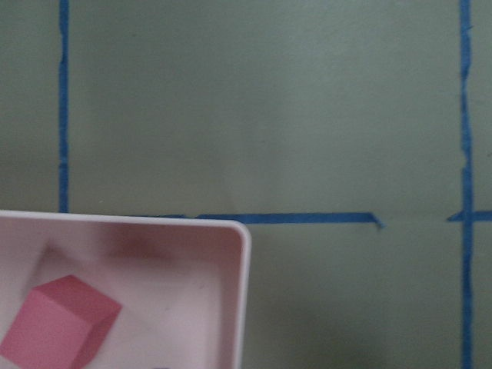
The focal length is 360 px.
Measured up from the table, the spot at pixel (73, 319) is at 6.3 cm.
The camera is 35.0 cm above the table.
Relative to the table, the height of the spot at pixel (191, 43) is 0.0 cm.
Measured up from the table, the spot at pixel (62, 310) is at 6.3 cm.
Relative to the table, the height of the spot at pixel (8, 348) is 6.2 cm.
